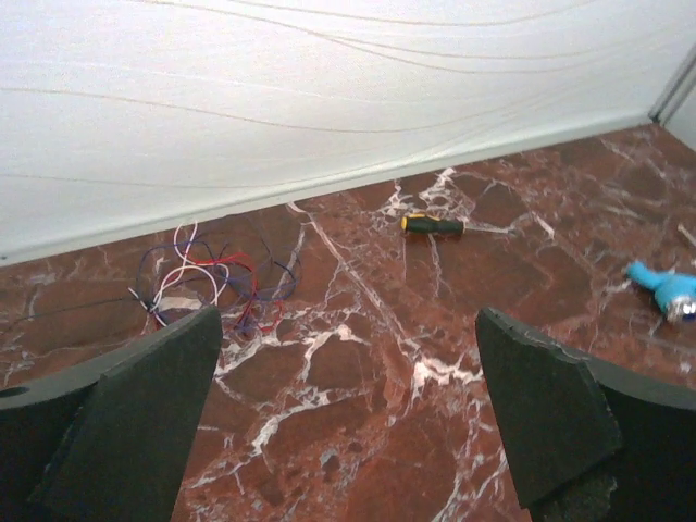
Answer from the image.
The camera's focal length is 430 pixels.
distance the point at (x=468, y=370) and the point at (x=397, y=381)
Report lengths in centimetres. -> 7.7 centimetres
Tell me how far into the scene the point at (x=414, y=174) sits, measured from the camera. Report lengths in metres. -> 0.641 metres
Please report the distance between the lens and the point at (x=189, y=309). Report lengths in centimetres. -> 47.7 centimetres
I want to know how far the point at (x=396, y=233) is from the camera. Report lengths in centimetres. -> 56.6 centimetres
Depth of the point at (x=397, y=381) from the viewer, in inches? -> 17.2 inches
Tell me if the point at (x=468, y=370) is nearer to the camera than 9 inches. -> no
